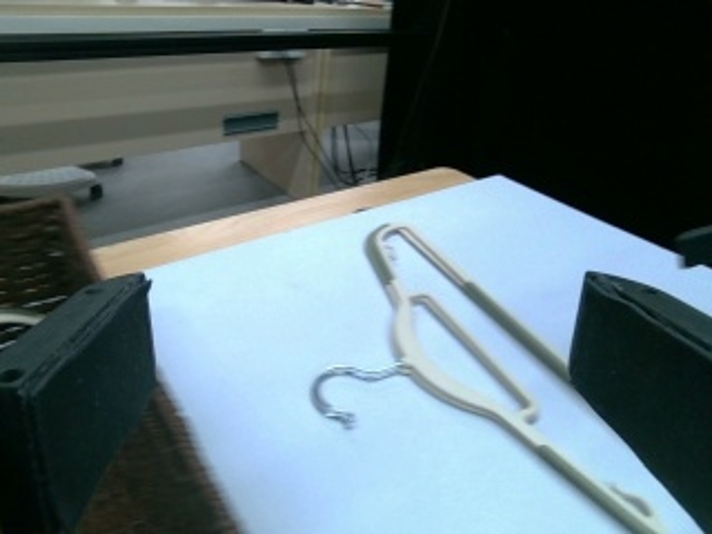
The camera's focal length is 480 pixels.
farther item, the spot at [141, 25] vs the spot at [481, 121]:
the spot at [481, 121]
camera range to the spot at [697, 470]:
0.073 m
depth to the spot at [299, 45]:
1.242 m
the spot at [163, 90] vs the spot at [637, 345] farther:
the spot at [163, 90]
est. distance the spot at [697, 470] to the spot at [141, 25]:
1.408 m
lens-to-spot at [321, 359] distance:
0.390 m
true distance the spot at [163, 90] to the spot at [299, 45]:
0.443 m
